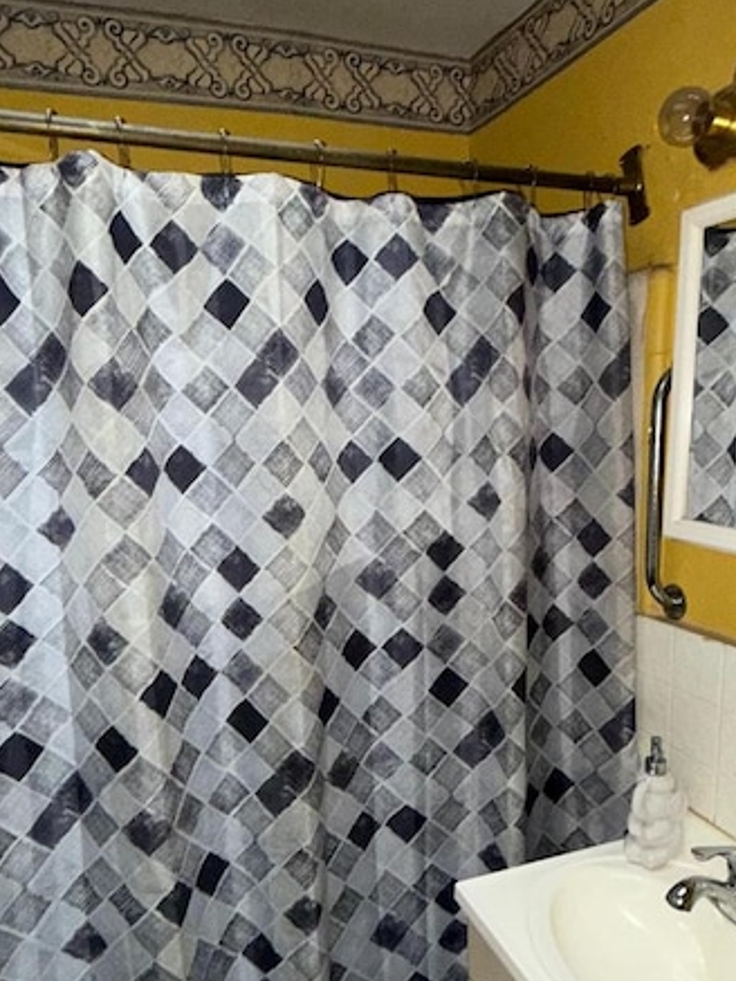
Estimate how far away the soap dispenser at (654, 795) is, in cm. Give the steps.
Edges: (660, 737), (651, 870)
Real size ≈ 22.5 cm
Size in the image = √((660 - 651)² + (870 - 737)²) = 133 px
Focal length ≈ 750 px
Distance = focal length × real size / size in the image = 750 × 22.5 / 133 = 126.9 cm
